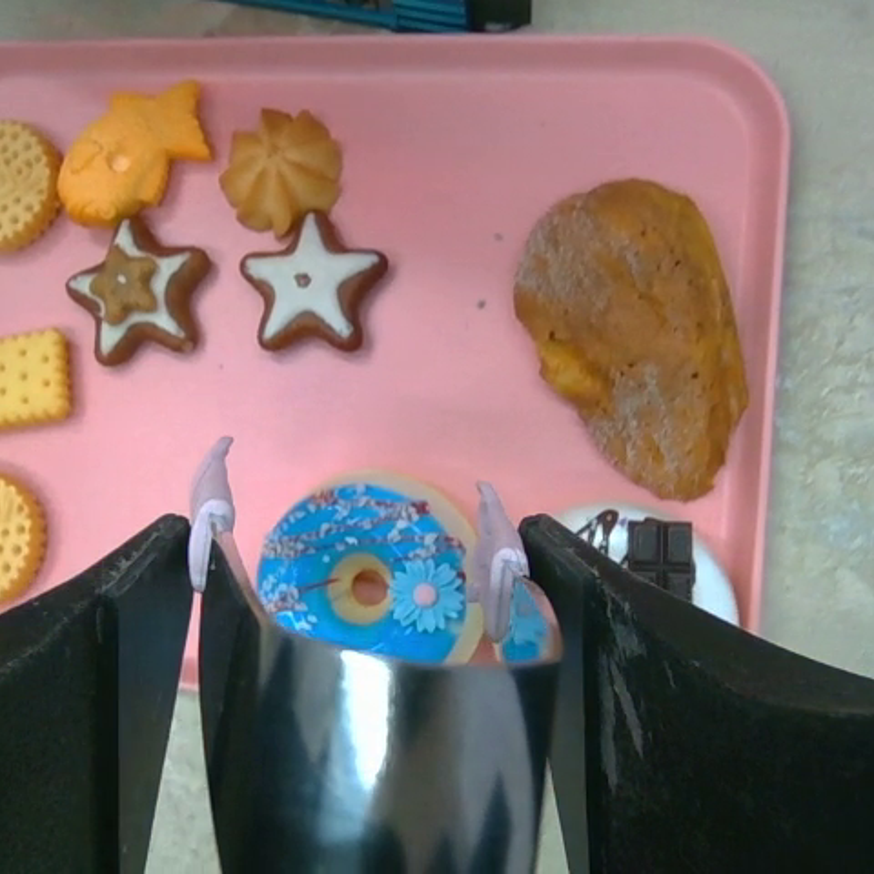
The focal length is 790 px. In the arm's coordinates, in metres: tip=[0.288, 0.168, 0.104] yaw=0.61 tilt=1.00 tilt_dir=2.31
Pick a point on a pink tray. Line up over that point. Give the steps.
Pink tray: pixel (481, 122)
Where the gripper would land: (424, 528)
Gap right in the image ≈ 0.021 m
Gap up in the image ≈ 0.134 m
Image right, in the arm's axes = (cos(yaw), sin(yaw)) = (cos(0.61), sin(0.61)) = (0.820, 0.573)
Image up, in the arm's axes = (-sin(yaw), cos(yaw)) = (-0.573, 0.820)
Move = gap right × image right + gap up × image up = 0.021 × (0.820, 0.573) + 0.134 × (-0.573, 0.820) = (-0.060, 0.122) m
Target = tip + move = (0.288, 0.168) + (-0.060, 0.122) = (0.228, 0.290) m
Distance to move = √((-0.060)² + 0.122²) = 0.136 m
Lined up already (within 0.02 m)? 0.136 ≥ 0.02, so no
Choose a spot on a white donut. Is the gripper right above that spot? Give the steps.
White donut: pixel (711, 583)
Where the gripper would land: (424, 528)
Gap right in the image ≈ 0.079 m
Gap up in the image ≈ -0.014 m
Image right, in the arm's axes = (cos(yaw), sin(yaw)) = (cos(0.61), sin(0.61)) = (0.820, 0.573)
Image up, in the arm's axes = (-sin(yaw), cos(yaw)) = (-0.573, 0.820)
Move = gap right × image right + gap up × image up = 0.079 × (0.820, 0.573) + (-0.014) × (-0.573, 0.820) = (0.073, 0.034) m
Target = tip + move = (0.288, 0.168) + (0.073, 0.034) = (0.361, 0.202) m
Distance to move = √(0.073² + 0.034²) = 0.081 m
Lined up (within 0.02 m)? 0.081 ≥ 0.02, so no
